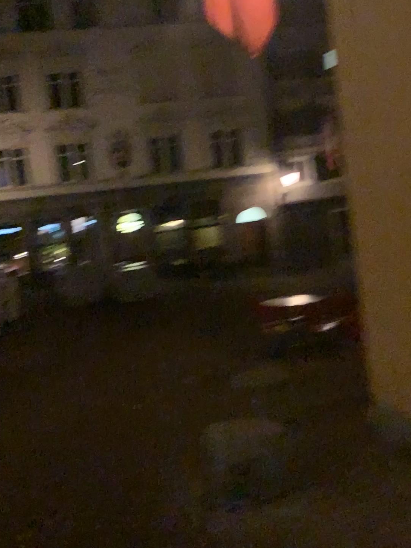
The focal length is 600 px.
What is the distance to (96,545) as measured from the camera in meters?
3.23

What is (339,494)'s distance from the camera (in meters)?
3.47

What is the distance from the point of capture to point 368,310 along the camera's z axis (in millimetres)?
4016

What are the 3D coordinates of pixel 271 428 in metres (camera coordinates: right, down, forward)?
(0.40, 0.95, 3.75)

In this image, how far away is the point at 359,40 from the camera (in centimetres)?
366

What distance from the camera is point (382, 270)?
12.5ft

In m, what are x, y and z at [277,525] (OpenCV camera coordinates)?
(0.37, 1.31, 3.22)

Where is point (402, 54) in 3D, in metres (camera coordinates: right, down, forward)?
(1.10, -1.22, 3.31)

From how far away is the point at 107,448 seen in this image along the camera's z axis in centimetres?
460

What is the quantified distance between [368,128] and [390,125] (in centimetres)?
24

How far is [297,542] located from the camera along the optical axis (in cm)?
303

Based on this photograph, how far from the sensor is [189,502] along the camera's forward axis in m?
3.68

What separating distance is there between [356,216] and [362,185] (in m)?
0.22

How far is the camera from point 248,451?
3.68 m
